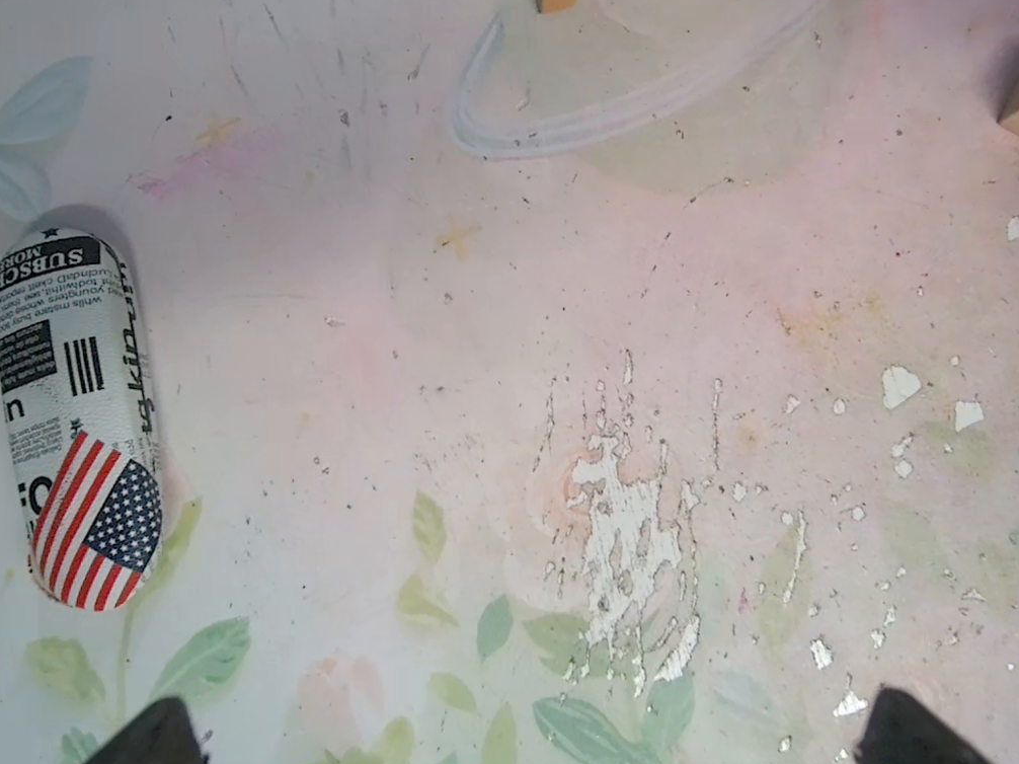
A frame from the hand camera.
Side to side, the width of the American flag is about 0.050 metres.
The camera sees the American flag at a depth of 0.294 metres.
